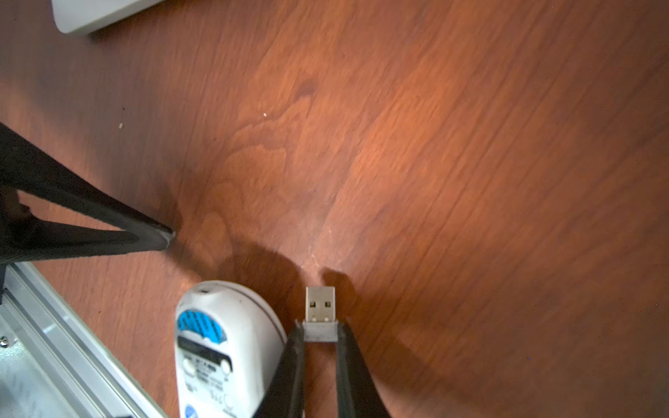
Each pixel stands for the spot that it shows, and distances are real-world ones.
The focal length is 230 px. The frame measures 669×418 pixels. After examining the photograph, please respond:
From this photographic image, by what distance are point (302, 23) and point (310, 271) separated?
100 millimetres

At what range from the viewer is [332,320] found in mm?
94

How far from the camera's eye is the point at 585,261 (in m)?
0.075

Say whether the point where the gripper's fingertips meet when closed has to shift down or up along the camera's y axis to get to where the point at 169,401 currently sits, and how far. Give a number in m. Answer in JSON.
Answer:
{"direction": "down", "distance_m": 0.067}

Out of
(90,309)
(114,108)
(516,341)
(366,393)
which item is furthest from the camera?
(90,309)

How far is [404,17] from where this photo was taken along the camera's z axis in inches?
3.39

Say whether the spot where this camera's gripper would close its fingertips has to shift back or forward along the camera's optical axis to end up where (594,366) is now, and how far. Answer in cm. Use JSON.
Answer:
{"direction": "back", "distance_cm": 1.8}

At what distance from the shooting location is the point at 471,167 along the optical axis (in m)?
0.083

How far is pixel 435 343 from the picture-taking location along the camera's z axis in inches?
3.64

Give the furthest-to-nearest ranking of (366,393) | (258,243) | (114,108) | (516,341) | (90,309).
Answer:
(90,309) → (114,108) → (258,243) → (516,341) → (366,393)

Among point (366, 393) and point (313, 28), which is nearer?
point (366, 393)

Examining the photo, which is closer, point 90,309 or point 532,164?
point 532,164

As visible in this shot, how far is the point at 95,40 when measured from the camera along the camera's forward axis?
141 mm

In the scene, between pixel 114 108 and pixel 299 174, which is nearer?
pixel 299 174

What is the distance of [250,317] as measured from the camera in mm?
91

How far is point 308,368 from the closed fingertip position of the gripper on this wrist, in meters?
0.029

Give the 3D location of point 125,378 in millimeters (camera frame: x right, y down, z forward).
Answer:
(-139, 113, 163)

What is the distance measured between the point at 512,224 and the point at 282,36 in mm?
114

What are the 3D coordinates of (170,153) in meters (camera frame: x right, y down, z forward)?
(-0.085, -0.027, 0.130)

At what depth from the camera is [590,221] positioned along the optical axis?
0.074m

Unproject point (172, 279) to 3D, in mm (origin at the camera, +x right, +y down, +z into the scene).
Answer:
(-90, 41, 138)

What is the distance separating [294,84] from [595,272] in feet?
0.408

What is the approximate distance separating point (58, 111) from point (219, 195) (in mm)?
145

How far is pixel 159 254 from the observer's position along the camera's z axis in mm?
140

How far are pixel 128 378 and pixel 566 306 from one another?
246mm

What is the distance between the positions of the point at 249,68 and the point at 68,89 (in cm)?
14.2

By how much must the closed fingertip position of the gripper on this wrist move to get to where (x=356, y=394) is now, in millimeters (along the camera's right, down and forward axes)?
(8, -4, -34)
